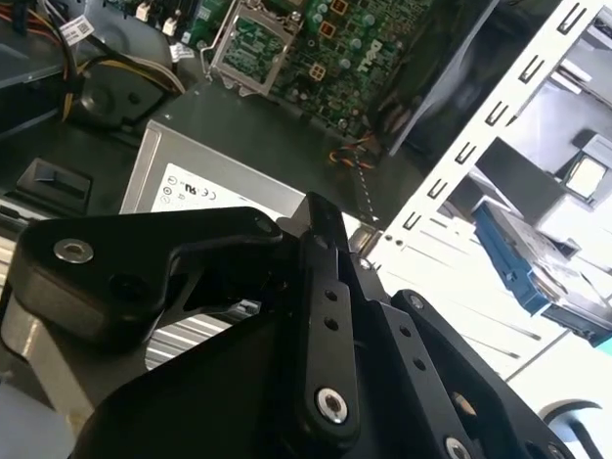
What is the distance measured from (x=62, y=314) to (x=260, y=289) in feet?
0.178

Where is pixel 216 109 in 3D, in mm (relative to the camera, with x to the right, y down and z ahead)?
(-59, -80, 255)

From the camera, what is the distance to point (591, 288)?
12.75 inches

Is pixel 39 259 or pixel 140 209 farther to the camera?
pixel 140 209

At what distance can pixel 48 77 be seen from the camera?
0.879ft

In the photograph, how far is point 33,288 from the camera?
65 millimetres

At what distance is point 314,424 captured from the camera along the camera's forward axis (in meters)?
0.057

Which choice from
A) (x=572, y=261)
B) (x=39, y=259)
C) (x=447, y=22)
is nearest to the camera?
(x=39, y=259)

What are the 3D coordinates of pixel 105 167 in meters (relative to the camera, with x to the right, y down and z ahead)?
(-0.163, -0.050, 0.311)

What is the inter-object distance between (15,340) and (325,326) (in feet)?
0.193

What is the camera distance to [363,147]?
12.15 inches

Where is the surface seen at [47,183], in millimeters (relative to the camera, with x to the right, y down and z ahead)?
(-149, -27, 220)

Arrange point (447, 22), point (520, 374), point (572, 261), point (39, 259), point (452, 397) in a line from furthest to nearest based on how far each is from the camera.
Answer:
point (520, 374) > point (572, 261) > point (447, 22) > point (452, 397) > point (39, 259)

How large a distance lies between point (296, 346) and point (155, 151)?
0.552 feet

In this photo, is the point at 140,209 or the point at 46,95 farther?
the point at 46,95

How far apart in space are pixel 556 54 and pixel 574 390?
84.97 inches

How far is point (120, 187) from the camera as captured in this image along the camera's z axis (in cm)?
30.2

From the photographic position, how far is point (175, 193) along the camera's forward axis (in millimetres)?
220

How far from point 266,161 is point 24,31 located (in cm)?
22.0

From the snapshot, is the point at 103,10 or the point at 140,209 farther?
the point at 103,10

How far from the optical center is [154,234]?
8.5 cm

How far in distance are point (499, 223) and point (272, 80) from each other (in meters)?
0.228

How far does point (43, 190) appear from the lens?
0.220 m
